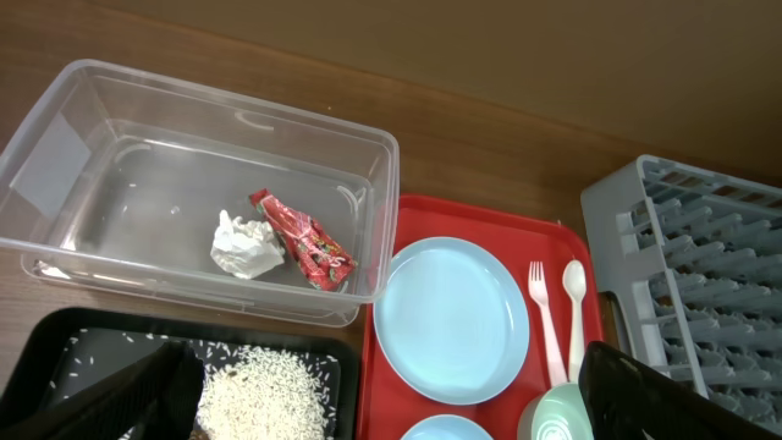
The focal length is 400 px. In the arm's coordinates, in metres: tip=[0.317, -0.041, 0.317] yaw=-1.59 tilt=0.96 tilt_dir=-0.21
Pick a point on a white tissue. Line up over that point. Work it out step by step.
White tissue: pixel (248, 252)
Going straight down, the gripper lands at: (299, 406)
Error right in the image ≈ -0.066 m
Error up in the image ≈ 0.130 m
Image right, in the arm's axes = (cos(yaw), sin(yaw)) = (cos(-1.59), sin(-1.59)) = (-0.019, -1.000)
Image up, in the arm's axes = (-sin(yaw), cos(yaw)) = (1.000, -0.019)
Move = error right · image right + error up · image up = -0.066 · (-0.019, -1.000) + 0.130 · (1.000, -0.019) = (0.131, 0.064) m
Target = tip + move = (0.317, -0.041) + (0.131, 0.064) = (0.448, 0.023) m
Distance to move = √(0.131² + 0.064²) = 0.146 m
Lined up before moving (within 0.02 m)? 0.146 ≥ 0.02, so no
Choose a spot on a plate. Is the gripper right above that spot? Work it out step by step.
Plate: pixel (452, 319)
Going straight down, the gripper lands at: (299, 406)
Error right in the image ≈ 0.162 m
Error up in the image ≈ 0.094 m
Image right, in the arm's axes = (cos(yaw), sin(yaw)) = (cos(-1.59), sin(-1.59)) = (-0.019, -1.000)
Image up, in the arm's axes = (-sin(yaw), cos(yaw)) = (1.000, -0.019)
Move = error right · image right + error up · image up = 0.162 · (-0.019, -1.000) + 0.094 · (1.000, -0.019) = (0.091, -0.164) m
Target = tip + move = (0.317, -0.041) + (0.091, -0.164) = (0.408, -0.205) m
Distance to move = √(0.091² + (-0.164)²) = 0.188 m
Lined up (within 0.02 m)? 0.188 ≥ 0.02, so no
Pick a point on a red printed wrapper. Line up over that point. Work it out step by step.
Red printed wrapper: pixel (326, 264)
Going straight down, the gripper lands at: (299, 406)
Error right in the image ≈ 0.012 m
Error up in the image ≈ 0.141 m
Image right, in the arm's axes = (cos(yaw), sin(yaw)) = (cos(-1.59), sin(-1.59)) = (-0.019, -1.000)
Image up, in the arm's axes = (-sin(yaw), cos(yaw)) = (1.000, -0.019)
Move = error right · image right + error up · image up = 0.012 · (-0.019, -1.000) + 0.141 · (1.000, -0.019) = (0.141, -0.015) m
Target = tip + move = (0.317, -0.041) + (0.141, -0.015) = (0.458, -0.056) m
Distance to move = √(0.141² + (-0.015)²) = 0.142 m
Lined up before moving (within 0.02 m)? 0.142 ≥ 0.02, so no
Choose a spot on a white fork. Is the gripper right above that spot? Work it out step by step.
White fork: pixel (539, 292)
Going straight down, the gripper lands at: (299, 406)
Error right in the image ≈ 0.280 m
Error up in the image ≈ 0.134 m
Image right, in the arm's axes = (cos(yaw), sin(yaw)) = (cos(-1.59), sin(-1.59)) = (-0.019, -1.000)
Image up, in the arm's axes = (-sin(yaw), cos(yaw)) = (1.000, -0.019)
Move = error right · image right + error up · image up = 0.280 · (-0.019, -1.000) + 0.134 · (1.000, -0.019) = (0.129, -0.283) m
Target = tip + move = (0.317, -0.041) + (0.129, -0.283) = (0.446, -0.324) m
Distance to move = √(0.129² + (-0.283)²) = 0.311 m
Lined up (within 0.02 m)? 0.311 ≥ 0.02, so no
